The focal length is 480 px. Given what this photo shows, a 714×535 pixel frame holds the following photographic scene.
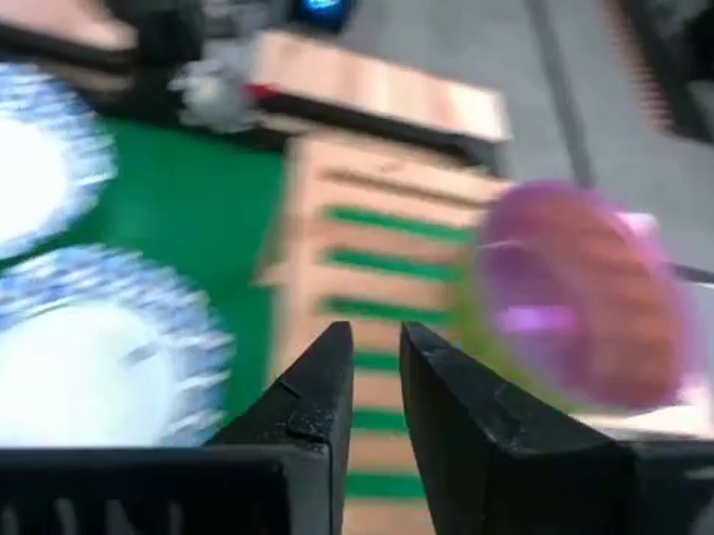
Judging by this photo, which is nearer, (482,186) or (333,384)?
(333,384)

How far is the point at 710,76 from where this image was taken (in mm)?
2625

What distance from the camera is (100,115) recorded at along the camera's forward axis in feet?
1.320

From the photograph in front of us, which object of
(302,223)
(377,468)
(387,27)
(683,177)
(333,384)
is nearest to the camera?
(333,384)

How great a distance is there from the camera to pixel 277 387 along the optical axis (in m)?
0.073

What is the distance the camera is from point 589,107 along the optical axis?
7.015 feet

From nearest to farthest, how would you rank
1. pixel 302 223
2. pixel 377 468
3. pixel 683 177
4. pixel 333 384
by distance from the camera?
pixel 333 384 → pixel 377 468 → pixel 302 223 → pixel 683 177

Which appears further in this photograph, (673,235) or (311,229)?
(673,235)

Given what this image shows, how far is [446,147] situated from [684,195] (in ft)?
6.753

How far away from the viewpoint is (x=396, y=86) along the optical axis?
528 mm

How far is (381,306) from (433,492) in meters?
0.144

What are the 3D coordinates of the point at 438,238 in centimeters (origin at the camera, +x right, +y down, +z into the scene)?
(4.2, -1.5, 25.5)

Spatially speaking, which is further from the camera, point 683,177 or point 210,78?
point 683,177

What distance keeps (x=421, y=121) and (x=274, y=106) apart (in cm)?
16.2

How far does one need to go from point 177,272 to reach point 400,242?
209mm

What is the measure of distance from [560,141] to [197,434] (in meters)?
1.988

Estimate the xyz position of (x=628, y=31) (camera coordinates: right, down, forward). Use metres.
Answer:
(1.418, -1.233, 2.546)

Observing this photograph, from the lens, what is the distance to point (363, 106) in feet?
1.633

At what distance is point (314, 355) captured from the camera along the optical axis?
0.085m

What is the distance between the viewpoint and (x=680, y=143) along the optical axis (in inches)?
89.13

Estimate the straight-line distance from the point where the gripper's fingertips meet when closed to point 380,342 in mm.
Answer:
110

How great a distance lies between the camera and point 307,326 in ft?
0.693

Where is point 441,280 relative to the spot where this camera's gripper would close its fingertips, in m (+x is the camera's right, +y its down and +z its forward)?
(0.035, -0.012, 0.135)

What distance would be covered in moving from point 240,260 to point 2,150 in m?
0.200

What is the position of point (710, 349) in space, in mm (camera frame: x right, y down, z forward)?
(1306, 306, 1810)

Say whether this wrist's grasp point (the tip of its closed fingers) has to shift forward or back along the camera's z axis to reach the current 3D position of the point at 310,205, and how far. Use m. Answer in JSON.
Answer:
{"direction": "forward", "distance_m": 0.130}

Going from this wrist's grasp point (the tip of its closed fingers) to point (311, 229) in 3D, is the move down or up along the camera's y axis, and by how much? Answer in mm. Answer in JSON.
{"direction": "up", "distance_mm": 37}
